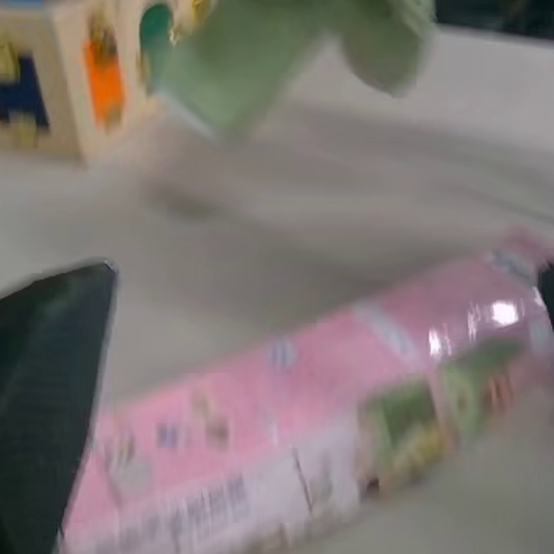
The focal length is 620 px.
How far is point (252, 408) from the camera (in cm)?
22.0
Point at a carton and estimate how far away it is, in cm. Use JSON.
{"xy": [312, 422], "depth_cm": 21.5}
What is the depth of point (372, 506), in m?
0.244
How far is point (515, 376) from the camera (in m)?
0.273
